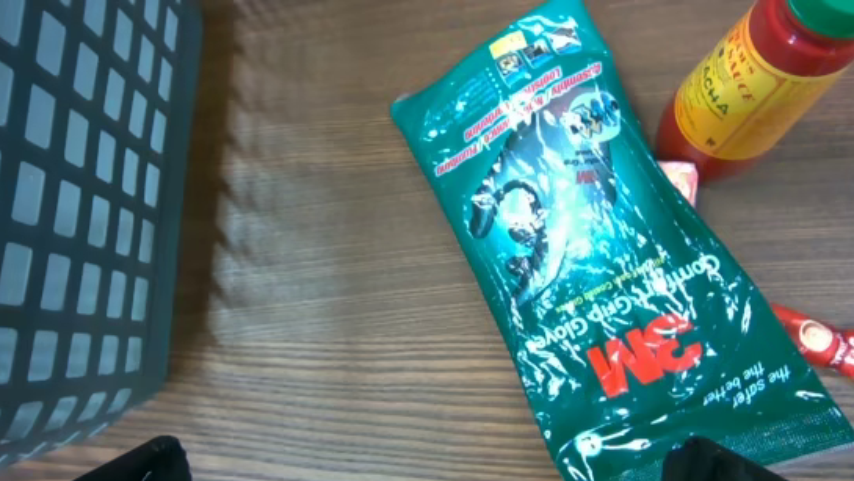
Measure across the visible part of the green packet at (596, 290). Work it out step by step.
Physical size ≈ 12.8 cm
Endpoints: (507, 347), (703, 222)
Size in the image = √((703 − 507)² + (347 − 222)²) = 232 px
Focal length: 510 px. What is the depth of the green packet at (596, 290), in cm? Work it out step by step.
Depth = focal length × physical size ÷ size in the image = 510 × 12.8 ÷ 232 = 28.1 cm
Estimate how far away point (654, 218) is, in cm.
27.6
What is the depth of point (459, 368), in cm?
32.8
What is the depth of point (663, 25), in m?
0.344
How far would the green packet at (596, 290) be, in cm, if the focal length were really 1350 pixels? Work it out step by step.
Depth = focal length × physical size ÷ size in the image = 1350 × 12.8 ÷ 232 = 74.5 cm
